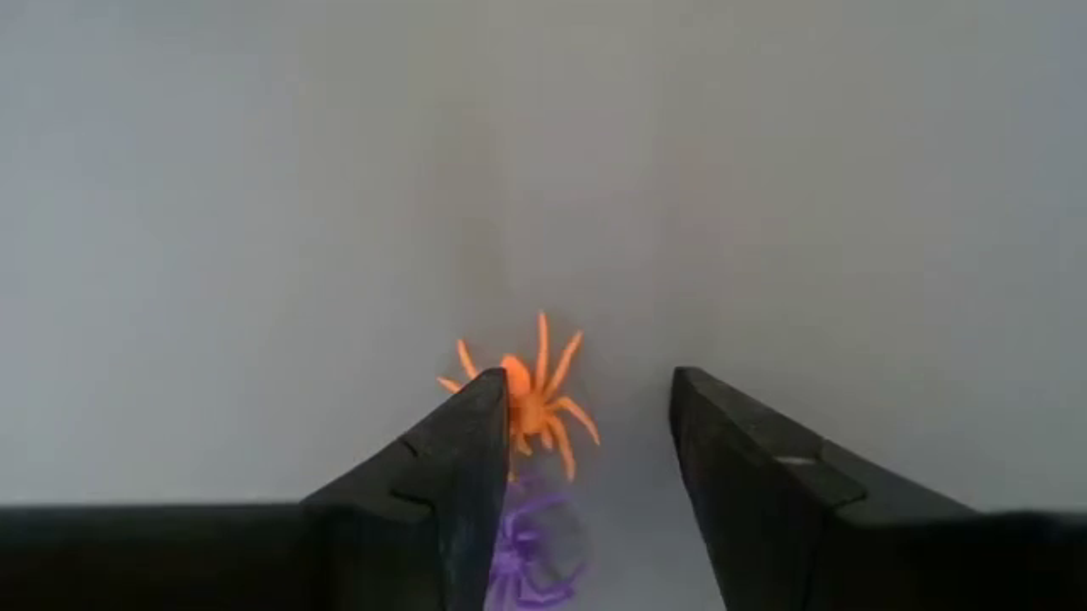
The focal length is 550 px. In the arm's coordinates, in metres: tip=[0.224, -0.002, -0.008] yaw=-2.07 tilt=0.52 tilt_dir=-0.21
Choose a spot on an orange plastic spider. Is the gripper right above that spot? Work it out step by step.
Orange plastic spider: pixel (529, 394)
Where the gripper would land: (595, 396)
Gap right in the picture ≈ -0.013 m
Gap up in the picture ≈ 0.001 m
Picture right, in the arm's axes = (cos(yaw), sin(yaw)) = (cos(-2.07), sin(-2.07)) = (-0.479, -0.878)
Picture up, in the arm's axes = (-sin(yaw), cos(yaw)) = (0.878, -0.479)
Move = gap right · picture right + gap up · picture up = -0.013 · (-0.479, -0.878) + 0.001 · (0.878, -0.479) = (0.007, 0.011) m
New position = tip + move = (0.224, -0.002) + (0.007, 0.011) = (0.231, 0.009) m
Distance to move = √(0.007² + 0.011²) = 0.013 m
Lined up (within 0.02 m)? 0.013 < 0.02, so yes
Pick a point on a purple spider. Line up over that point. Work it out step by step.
Purple spider: pixel (535, 543)
Where the gripper would land: (595, 396)
Gap right in the picture ≈ -0.011 m
Gap up in the picture ≈ -0.029 m
Picture right, in the arm's axes = (cos(yaw), sin(yaw)) = (cos(-2.07), sin(-2.07)) = (-0.479, -0.878)
Picture up, in the arm's axes = (-sin(yaw), cos(yaw)) = (0.878, -0.479)
Move = gap right · picture right + gap up · picture up = -0.011 · (-0.479, -0.878) + (-0.029) · (0.878, -0.479) = (-0.020, 0.024) m
New position = tip + move = (0.224, -0.002) + (-0.020, 0.024) = (0.204, 0.022) m
Distance to move = √((-0.020)² + 0.024²) = 0.031 m
Lined up before the move (within 0.02 m)? 0.031 ≥ 0.02, so no
